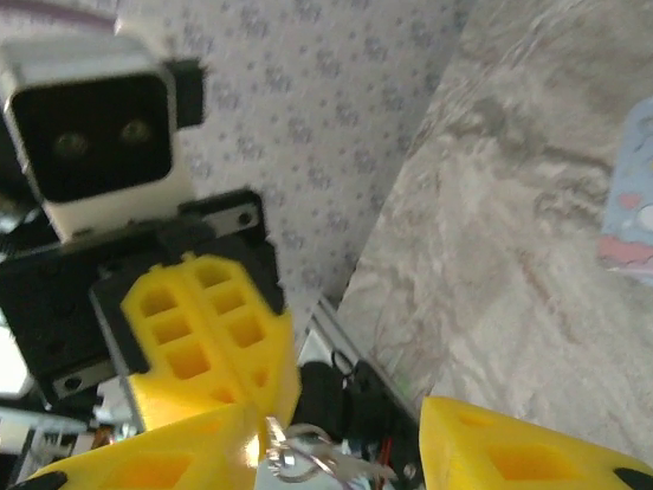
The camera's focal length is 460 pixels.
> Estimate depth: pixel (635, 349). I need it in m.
It's roughly 0.349 meters from the lens.
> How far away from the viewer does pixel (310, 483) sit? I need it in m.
Close to 0.695 meters.
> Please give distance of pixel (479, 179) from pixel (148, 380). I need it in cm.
Approximately 52.5 centimeters.
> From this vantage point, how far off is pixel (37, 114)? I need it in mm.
Approximately 123 millimeters.
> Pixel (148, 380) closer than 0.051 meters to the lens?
Nope
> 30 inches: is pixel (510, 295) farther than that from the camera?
Nope
